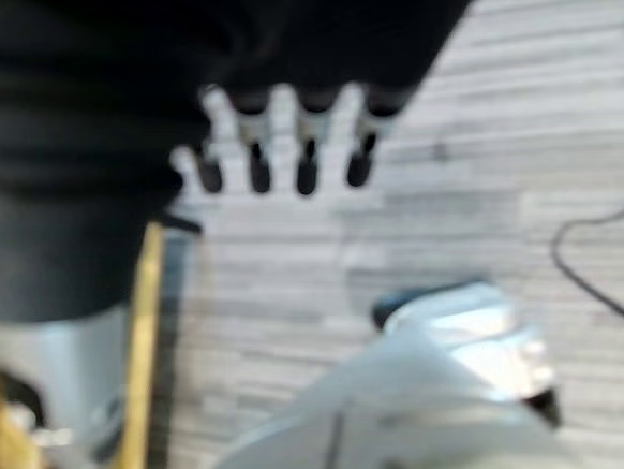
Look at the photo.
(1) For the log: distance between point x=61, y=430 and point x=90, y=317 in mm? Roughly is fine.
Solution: 51
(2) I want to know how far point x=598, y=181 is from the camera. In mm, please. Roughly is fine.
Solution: 528
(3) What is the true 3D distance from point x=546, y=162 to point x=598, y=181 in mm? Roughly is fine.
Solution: 75
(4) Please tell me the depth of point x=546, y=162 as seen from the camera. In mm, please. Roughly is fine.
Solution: 548
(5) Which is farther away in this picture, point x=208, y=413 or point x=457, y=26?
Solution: point x=208, y=413
